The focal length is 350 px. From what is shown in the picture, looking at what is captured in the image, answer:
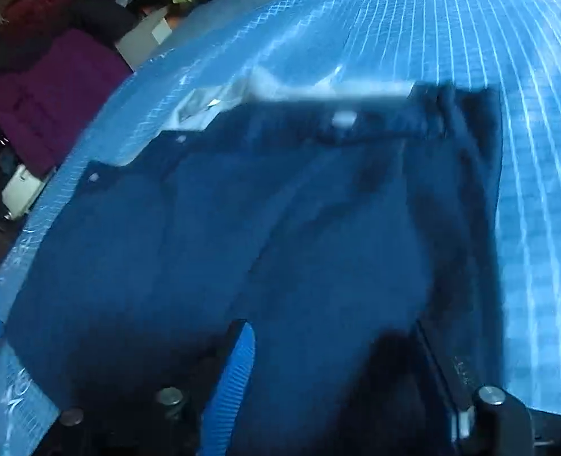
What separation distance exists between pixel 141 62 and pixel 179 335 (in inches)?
52.93

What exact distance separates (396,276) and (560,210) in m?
0.09

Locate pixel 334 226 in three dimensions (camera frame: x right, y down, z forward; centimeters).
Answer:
(2.7, -0.1, 17.5)

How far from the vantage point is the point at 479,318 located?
119 mm

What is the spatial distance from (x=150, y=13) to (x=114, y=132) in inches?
38.15

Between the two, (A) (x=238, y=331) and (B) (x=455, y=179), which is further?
(B) (x=455, y=179)

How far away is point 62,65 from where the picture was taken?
953mm

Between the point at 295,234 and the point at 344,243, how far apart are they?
0.03 metres

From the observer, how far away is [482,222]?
0.462 ft

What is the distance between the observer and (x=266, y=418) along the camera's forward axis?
13.4cm

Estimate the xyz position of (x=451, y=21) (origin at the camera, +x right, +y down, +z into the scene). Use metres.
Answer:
(0.157, -0.205, 0.265)

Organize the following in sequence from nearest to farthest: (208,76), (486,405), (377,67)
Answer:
(486,405) < (377,67) < (208,76)

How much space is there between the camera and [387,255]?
0.15m

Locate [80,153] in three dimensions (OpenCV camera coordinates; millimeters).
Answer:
(-421, -157, 631)

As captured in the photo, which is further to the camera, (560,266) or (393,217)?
(393,217)

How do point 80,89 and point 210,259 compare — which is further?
point 80,89

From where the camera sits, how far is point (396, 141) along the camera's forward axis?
0.20 meters

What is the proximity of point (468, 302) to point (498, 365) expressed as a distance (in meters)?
0.03

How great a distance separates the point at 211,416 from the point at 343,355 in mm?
76

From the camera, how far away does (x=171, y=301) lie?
0.20m

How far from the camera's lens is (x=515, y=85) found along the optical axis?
181mm

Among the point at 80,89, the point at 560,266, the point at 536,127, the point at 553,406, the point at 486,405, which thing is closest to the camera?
the point at 486,405

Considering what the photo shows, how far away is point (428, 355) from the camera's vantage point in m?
0.09
